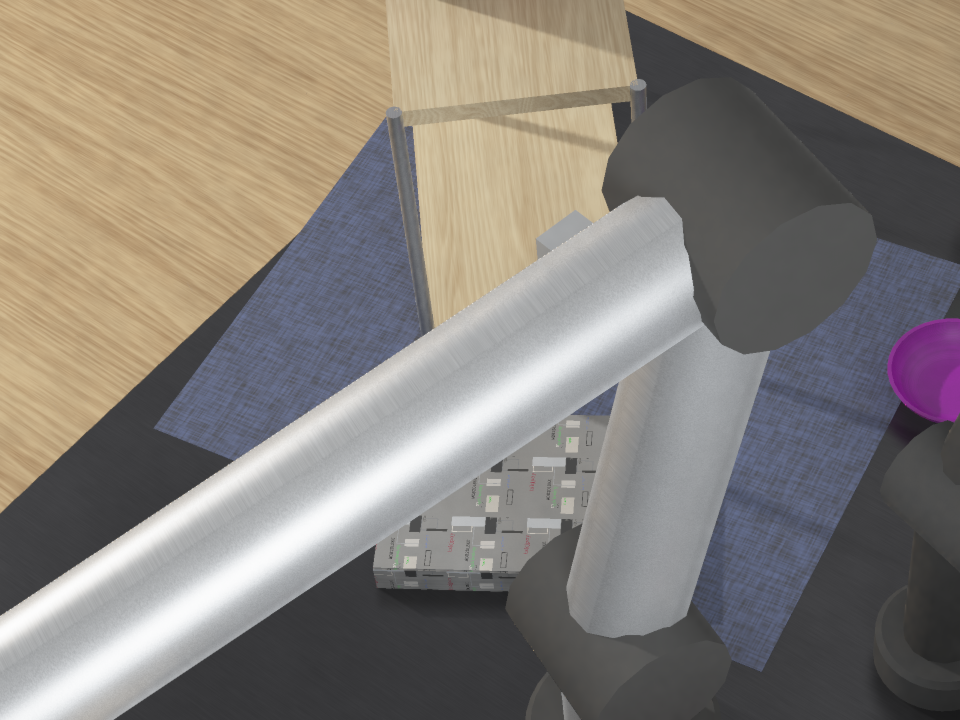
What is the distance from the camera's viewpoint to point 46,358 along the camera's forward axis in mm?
3031

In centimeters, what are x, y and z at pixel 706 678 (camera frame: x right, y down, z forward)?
(13.9, 19.5, 140.3)

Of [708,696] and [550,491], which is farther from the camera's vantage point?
[550,491]

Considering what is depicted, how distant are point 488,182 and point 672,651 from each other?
1.942 feet

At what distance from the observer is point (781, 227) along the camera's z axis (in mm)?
1115

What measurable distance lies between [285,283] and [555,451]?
29.0 cm

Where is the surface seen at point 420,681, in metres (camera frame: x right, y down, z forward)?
(-0.041, 0.221, 1.577)

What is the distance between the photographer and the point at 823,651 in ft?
5.14

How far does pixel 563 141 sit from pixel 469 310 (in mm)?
725

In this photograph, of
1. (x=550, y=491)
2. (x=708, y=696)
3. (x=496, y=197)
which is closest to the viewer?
(x=708, y=696)

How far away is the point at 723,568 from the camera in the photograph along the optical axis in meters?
1.61

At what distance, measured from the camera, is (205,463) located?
1.71 metres

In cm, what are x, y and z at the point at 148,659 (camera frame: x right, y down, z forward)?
(-16.4, 14.8, 113.3)

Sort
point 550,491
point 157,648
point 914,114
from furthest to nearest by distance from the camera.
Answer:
point 914,114 > point 550,491 > point 157,648

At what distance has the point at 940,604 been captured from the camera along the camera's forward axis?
1460 mm

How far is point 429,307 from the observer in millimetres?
1691

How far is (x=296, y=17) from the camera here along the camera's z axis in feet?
11.18

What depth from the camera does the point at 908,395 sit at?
5.526 ft

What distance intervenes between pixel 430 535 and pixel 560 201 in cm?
33.8

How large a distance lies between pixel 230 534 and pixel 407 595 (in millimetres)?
502
